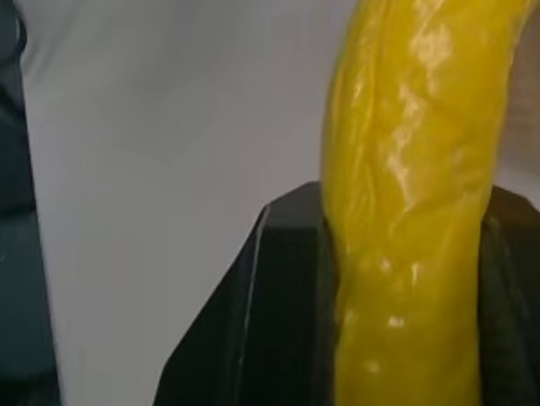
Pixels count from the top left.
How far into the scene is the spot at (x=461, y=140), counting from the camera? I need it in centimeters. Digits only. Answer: 7.0
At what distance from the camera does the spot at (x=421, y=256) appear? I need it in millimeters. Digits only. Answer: 67
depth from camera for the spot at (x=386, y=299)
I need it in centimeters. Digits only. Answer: 6.7
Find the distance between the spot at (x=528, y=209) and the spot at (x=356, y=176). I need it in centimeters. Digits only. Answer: 1.9
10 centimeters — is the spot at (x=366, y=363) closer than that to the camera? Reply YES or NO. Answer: YES.
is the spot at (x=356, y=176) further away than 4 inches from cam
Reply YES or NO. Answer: NO.
